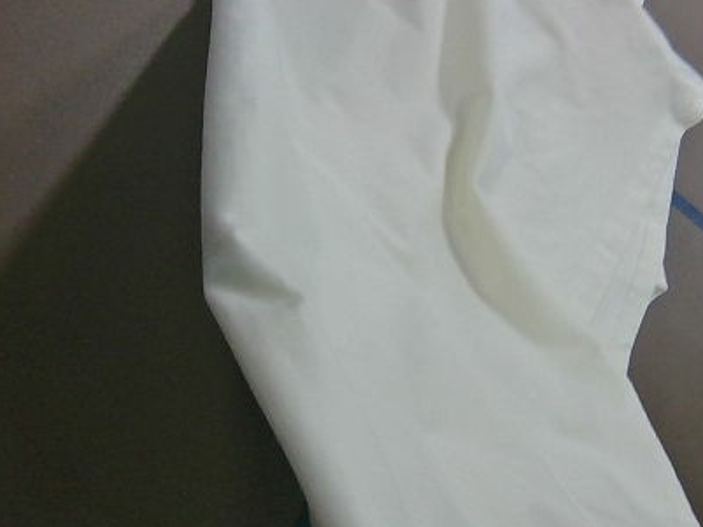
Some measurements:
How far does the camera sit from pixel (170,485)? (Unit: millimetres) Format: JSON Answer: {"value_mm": 332}
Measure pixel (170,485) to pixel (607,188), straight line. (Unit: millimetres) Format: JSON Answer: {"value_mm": 332}
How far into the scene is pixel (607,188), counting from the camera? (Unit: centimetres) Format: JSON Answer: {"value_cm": 51.8}
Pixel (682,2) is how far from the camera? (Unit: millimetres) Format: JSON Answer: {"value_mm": 552}
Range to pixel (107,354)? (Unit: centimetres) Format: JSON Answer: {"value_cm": 32.7}
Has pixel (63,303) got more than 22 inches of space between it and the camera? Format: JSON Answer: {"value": false}
